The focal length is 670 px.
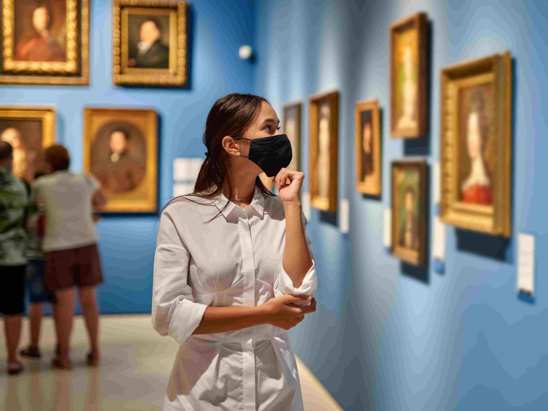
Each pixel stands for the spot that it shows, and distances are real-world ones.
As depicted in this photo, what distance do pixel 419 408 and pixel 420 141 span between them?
4.80ft

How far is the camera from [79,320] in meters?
8.65

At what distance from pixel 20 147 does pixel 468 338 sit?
6849mm

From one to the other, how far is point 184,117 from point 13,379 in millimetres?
4123

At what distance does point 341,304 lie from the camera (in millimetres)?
5257

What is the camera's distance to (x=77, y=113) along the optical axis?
28.4 ft

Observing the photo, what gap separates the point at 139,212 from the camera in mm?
8748

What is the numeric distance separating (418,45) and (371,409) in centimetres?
238

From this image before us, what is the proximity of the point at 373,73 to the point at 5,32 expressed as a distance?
577 cm

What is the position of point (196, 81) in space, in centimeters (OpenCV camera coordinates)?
(-103, -164, 889)

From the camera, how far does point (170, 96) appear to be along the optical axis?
8844mm

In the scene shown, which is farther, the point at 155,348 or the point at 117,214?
the point at 117,214

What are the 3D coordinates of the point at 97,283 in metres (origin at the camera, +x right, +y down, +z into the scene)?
(-1.67, 0.74, 6.34)

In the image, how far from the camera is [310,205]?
6111 mm

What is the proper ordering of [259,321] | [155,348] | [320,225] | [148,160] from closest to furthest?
[259,321] < [320,225] < [155,348] < [148,160]

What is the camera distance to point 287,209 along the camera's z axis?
1.93m

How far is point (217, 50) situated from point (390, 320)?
5.75m

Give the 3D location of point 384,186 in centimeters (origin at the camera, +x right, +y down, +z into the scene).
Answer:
(70, -12, 424)

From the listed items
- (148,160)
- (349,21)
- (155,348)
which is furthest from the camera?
(148,160)

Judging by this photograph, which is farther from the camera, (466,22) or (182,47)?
(182,47)

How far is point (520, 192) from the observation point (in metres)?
2.62

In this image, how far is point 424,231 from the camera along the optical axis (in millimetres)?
3591

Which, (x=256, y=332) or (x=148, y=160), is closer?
(x=256, y=332)
